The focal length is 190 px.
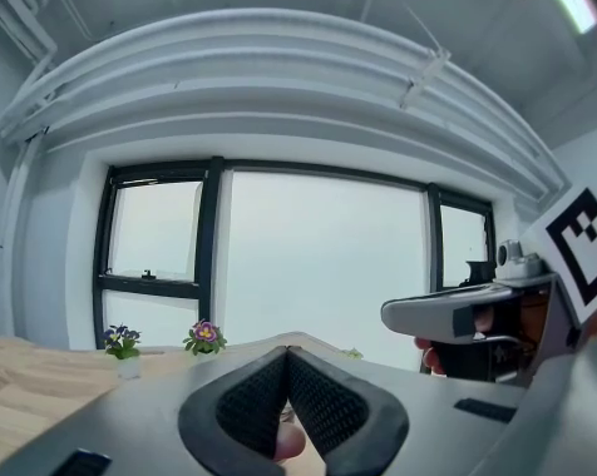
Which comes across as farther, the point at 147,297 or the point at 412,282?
the point at 412,282

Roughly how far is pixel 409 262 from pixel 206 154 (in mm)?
1639

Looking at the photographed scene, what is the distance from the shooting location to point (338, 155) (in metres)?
1.178

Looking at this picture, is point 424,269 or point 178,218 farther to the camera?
point 424,269

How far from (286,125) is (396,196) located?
0.961 metres

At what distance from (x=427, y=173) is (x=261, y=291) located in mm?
1454

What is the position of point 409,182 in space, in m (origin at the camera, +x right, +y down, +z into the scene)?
(0.877, -0.451, 1.390)

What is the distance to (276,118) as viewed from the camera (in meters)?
1.005

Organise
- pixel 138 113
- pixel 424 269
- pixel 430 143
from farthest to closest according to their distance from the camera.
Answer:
pixel 424 269, pixel 430 143, pixel 138 113

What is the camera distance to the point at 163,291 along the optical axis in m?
1.037

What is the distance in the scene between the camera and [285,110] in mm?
1002

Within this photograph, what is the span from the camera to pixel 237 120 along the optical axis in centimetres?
97.2

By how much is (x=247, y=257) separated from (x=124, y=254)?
0.949 meters

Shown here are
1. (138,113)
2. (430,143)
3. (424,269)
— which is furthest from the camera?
(424,269)

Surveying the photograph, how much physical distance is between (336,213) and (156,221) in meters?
1.270

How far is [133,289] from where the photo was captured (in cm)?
100.5

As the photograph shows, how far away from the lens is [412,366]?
1203 millimetres

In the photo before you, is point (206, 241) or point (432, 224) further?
point (432, 224)

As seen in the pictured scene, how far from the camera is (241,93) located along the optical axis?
920mm

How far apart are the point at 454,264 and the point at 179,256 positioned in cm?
212.2

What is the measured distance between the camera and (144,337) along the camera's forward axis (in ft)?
3.241

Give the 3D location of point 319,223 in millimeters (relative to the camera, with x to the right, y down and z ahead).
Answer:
(140, -98, 1279)

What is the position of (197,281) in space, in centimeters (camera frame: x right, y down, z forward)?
(-62.2, 26.1, 104.8)
